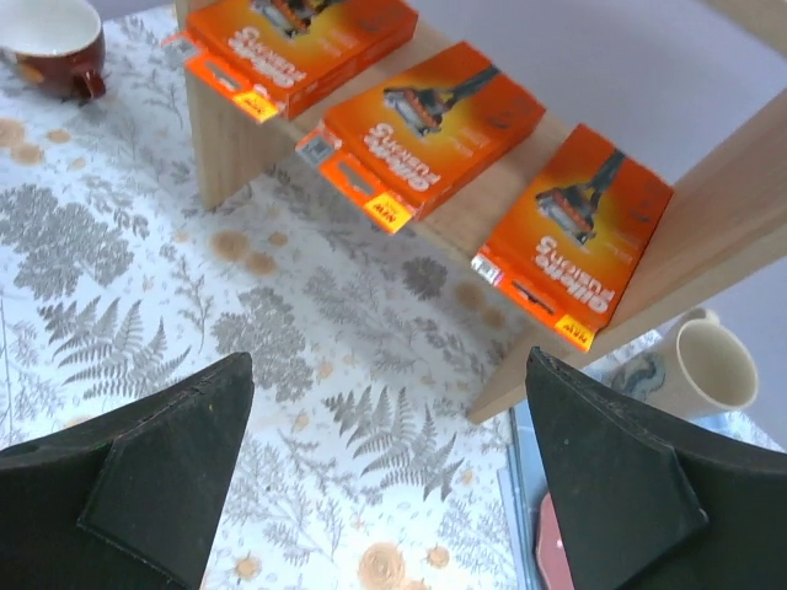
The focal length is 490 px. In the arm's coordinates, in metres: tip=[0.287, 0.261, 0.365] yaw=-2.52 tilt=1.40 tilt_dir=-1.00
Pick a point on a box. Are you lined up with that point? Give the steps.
Box: at (400, 146)
Spot straight below the gripper: (297, 503)
Offset right in the image ≈ 0.033 m
Offset up in the image ≈ 0.213 m
Image right, in the arm's axes = (cos(yaw), sin(yaw)) = (cos(-2.52), sin(-2.52)) = (-0.813, -0.582)
Image up, in the arm's axes = (-sin(yaw), cos(yaw)) = (0.582, -0.813)
Move = offset right * image right + offset up * image up = 0.033 * (-0.813, -0.582) + 0.213 * (0.582, -0.813) = (0.097, -0.192) m
New position = tip + move = (0.287, 0.261) + (0.097, -0.192) = (0.384, 0.069) m
Length of the move = sqrt(0.097^2 + (-0.192)^2) = 0.215 m
Lined up (within 0.02 m)? 0.215 >= 0.02, so no
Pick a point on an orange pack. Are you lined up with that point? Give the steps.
Orange pack: at (563, 252)
Spot straight below the gripper: (297, 503)
Offset right in the image ≈ 0.154 m
Offset up in the image ≈ 0.143 m
Image right, in the arm's axes = (cos(yaw), sin(yaw)) = (cos(-2.52), sin(-2.52)) = (-0.813, -0.582)
Image up, in the arm's axes = (-sin(yaw), cos(yaw)) = (0.582, -0.813)
Move = offset right * image right + offset up * image up = 0.154 * (-0.813, -0.582) + 0.143 * (0.582, -0.813) = (-0.042, -0.206) m
New position = tip + move = (0.287, 0.261) + (-0.042, -0.206) = (0.245, 0.055) m
Length of the move = sqrt((-0.042)^2 + (-0.206)^2) = 0.210 m
Lined up (within 0.02 m)? 0.210 >= 0.02, so no
